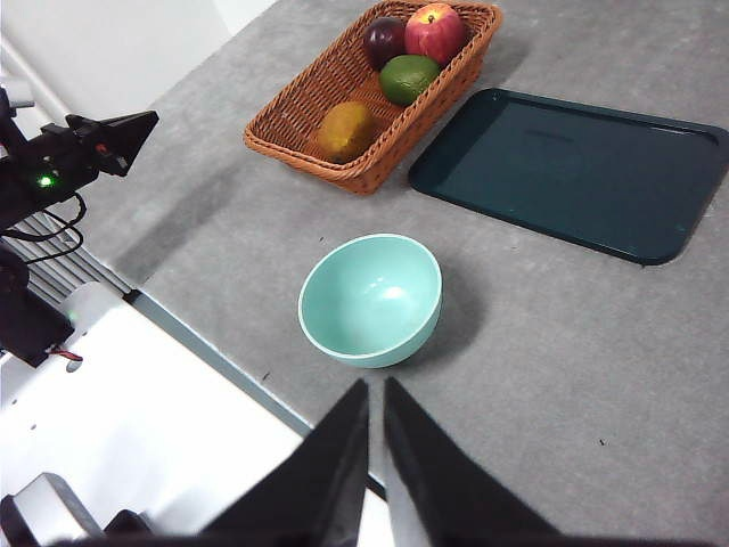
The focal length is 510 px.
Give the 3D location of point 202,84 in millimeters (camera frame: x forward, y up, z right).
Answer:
(832, 302, -276)

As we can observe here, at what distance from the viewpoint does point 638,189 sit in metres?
0.454

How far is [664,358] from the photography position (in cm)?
36.7

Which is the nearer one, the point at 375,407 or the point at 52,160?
the point at 375,407

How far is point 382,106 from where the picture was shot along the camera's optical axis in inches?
25.02

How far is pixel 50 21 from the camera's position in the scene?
1.237 meters

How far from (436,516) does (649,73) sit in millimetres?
600

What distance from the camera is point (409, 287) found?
1.479 feet

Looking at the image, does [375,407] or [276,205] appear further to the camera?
[276,205]

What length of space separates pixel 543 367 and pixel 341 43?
47.4 cm

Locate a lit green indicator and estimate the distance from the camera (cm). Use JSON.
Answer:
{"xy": [44, 180], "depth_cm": 47.7}

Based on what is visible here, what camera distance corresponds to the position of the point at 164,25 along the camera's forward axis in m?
1.420

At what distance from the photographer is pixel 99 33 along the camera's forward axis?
1323mm

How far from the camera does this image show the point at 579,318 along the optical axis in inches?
15.91

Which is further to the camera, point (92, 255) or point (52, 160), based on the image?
point (92, 255)

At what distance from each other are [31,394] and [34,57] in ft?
3.521

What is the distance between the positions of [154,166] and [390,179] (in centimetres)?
36.7

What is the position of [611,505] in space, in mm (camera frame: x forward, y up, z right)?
(324, -146, 149)
